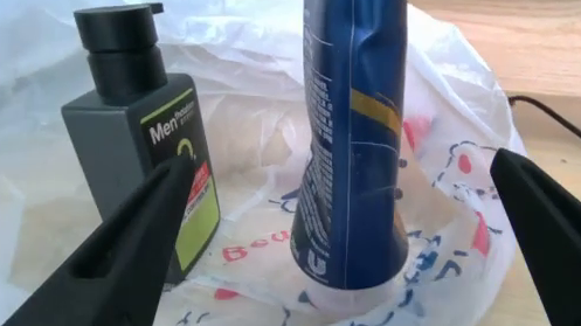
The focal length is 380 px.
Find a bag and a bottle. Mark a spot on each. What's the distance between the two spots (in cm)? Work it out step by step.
Bag: at (237, 319), depth ≈ 19.3 cm
Bottle: at (133, 120), depth ≈ 16.5 cm
Difference in the image plane ≈ 10.4 cm
Depth difference = 19.3 − 16.5 = 2.8 cm
Straight-line distance = √(difference in the image plane² + depth difference²) = √(10.4² + 2.8²) = 10.8 cm
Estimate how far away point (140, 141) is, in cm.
17.0
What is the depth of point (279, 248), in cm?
23.7
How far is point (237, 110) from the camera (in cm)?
27.6
